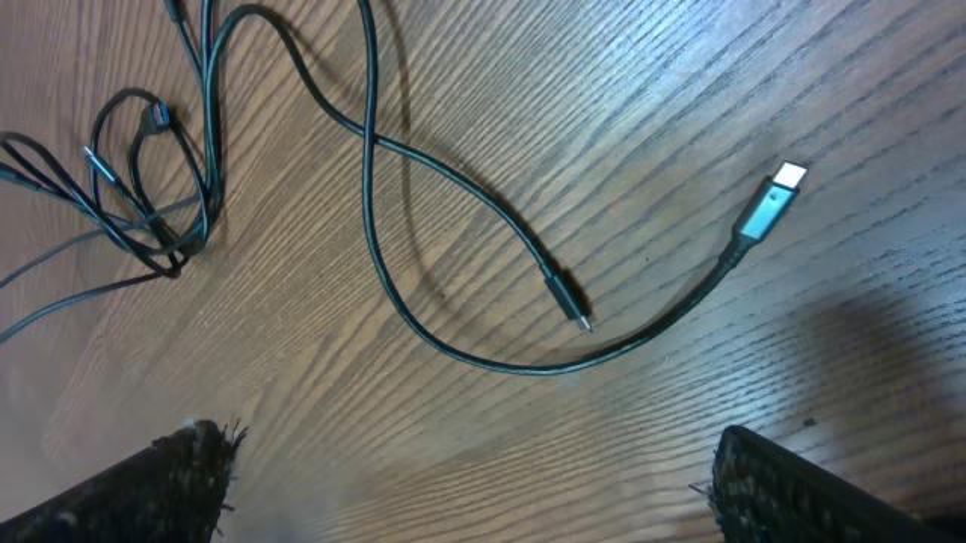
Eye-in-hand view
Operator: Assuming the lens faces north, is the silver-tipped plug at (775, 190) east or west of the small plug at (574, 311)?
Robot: east
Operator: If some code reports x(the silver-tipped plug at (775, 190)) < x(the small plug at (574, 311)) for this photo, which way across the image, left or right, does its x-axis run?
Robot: left
